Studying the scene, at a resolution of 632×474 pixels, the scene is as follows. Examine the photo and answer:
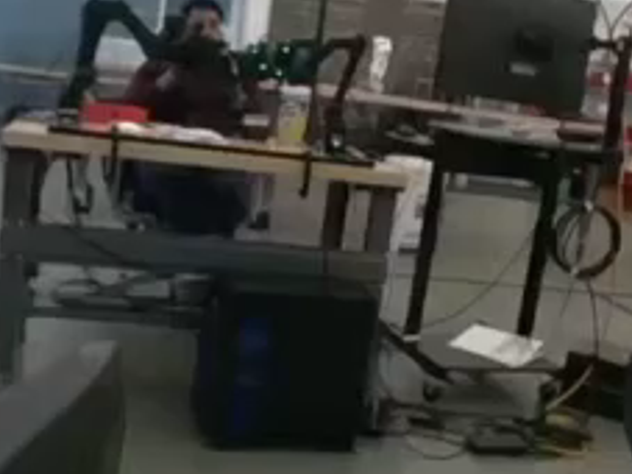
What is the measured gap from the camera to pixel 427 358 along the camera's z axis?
2.786 metres

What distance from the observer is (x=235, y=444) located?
2.184m

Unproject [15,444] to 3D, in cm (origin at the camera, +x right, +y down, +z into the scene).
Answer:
(-2.6, 1.8, 7.8)

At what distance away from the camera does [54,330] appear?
2.767 metres

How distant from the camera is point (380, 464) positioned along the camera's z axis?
215.6 cm

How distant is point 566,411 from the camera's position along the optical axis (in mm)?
2582

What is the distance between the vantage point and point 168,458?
82.25 inches

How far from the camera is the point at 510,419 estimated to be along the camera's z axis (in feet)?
8.156

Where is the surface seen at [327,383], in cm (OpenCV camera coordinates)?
(2.5, 35.6, 220.7)

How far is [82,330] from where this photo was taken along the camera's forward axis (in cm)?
278.9

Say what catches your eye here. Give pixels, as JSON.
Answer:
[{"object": "desk", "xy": [207, 151]}]
